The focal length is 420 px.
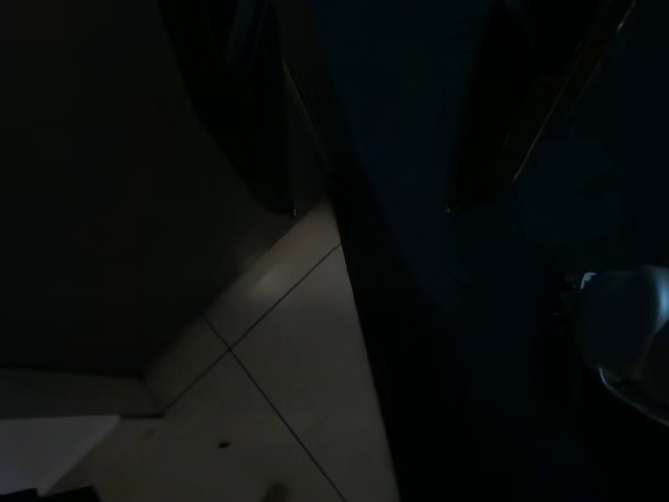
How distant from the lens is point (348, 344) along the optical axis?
0.691 metres

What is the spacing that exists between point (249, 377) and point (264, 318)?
0.342 feet

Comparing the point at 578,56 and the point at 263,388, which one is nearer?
the point at 578,56

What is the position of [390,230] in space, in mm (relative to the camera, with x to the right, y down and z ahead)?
(97, -48, 727)

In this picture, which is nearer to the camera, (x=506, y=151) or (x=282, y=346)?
(x=506, y=151)

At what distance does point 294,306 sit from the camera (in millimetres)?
730

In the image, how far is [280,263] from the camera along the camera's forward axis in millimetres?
751

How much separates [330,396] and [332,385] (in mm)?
19

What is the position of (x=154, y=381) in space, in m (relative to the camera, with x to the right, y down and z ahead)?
(-0.336, 0.229, 0.764)

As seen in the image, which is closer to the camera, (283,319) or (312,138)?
(312,138)

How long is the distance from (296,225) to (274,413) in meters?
0.329

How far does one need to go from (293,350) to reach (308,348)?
0.093 feet

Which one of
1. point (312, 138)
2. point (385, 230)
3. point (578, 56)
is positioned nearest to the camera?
point (578, 56)

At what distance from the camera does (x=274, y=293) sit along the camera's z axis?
0.743m

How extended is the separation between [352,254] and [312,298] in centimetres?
10.5

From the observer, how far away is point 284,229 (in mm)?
740

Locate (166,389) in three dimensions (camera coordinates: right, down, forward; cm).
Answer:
(-30.9, 24.1, 75.5)

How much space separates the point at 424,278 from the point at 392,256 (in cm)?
6.7

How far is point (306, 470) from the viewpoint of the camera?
65.7 cm

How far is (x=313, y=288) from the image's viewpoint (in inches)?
28.74

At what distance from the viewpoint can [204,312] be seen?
0.765 m

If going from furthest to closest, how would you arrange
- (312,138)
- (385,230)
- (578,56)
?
1. (385,230)
2. (312,138)
3. (578,56)

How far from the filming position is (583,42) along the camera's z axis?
60 mm
